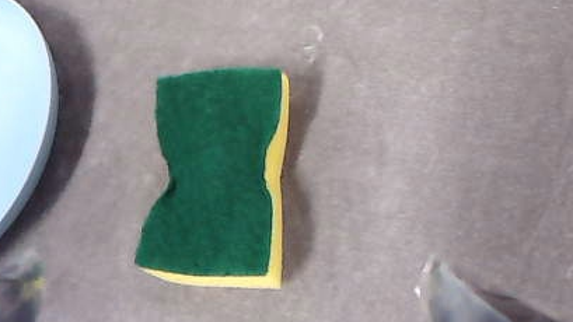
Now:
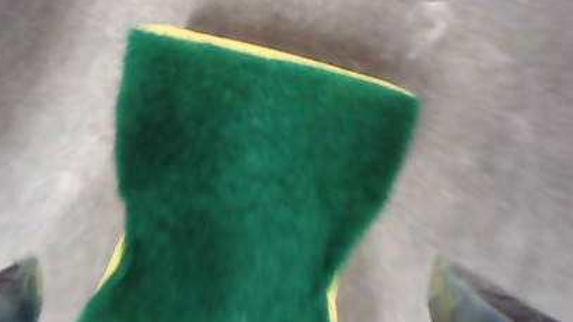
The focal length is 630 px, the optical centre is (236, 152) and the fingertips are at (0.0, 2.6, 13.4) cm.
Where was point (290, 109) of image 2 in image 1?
[223, 86]
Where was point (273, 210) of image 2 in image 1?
[224, 132]
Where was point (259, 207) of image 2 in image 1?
[215, 131]
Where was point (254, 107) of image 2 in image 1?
[207, 89]
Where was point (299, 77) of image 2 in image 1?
[224, 73]
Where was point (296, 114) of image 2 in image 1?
[226, 88]
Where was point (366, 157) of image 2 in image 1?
[261, 100]
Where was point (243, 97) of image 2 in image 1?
[201, 87]
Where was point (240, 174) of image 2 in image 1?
[205, 118]
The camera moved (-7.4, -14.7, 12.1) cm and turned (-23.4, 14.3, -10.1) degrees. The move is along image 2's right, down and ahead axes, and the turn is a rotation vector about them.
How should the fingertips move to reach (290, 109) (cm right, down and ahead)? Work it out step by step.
Same point in image 1: (223, 86)
Lens distortion: small
Corrected for the turn = (223, 86) rotated by (23.4, -14.3, 10.1) degrees = (86, -229)
Shift in y = -229 − 109 = -338 px
Pixels from centre = -229 − 152 = -381 px
Depth = (focal length × move down − pixels from centre × move ahead) / shift = (630 × (-14.7) − (-381) × 12.1) / (-338) = (-9261 − (-4610.1)) / (-338) = -4650.9 / (-338) = 13.8 cm
Right of the camera = (x − centre x) × depth / focal length = (290 − 236) × 13.8 / 630 = 1.2 cm
Down from the camera = (y − centre y) × depth / focal length = (109 − 152) × 13.8 / 630 = -0.9 cm
Offset = (right, down, depth) − fingertips = (1.2, -0.9, 13.8) − (0.0, 2.6, 13.4) = (1.2, -3.5, 0.4) cm
If I closed now, would that point be between the fingertips? no
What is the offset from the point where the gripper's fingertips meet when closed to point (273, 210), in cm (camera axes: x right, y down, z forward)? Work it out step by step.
Same point in image 1: (224, 132)
Lens distortion: small
Corrected for the turn = (224, 132) rotated by (23.4, -14.3, 10.1) degrees = (81, -169)
Shift in y = -169 − 210 = -379 px
Pixels from centre = -169 − 152 = -321 px
Depth = (focal length × move down − pixels from centre × move ahead) / shift = (630 × (-14.7) − (-321) × 12.1) / (-379) = (-9261 − (-3884.1)) / (-379) = -5376.9 / (-379) = 14.2 cm
Right of the camera = (x − centre x) × depth / focal length = (273 − 236) × 14.2 / 630 = 0.8 cm
Down from the camera = (y − centre y) × depth / focal length = (210 − 152) × 14.2 / 630 = 1.3 cm
Offset = (right, down, depth) − fingertips = (0.8, 1.3, 14.2) − (0.0, 2.6, 13.4) = (0.8, -1.3, 0.8) cm
If I closed now, would that point be between the fingertips? maybe
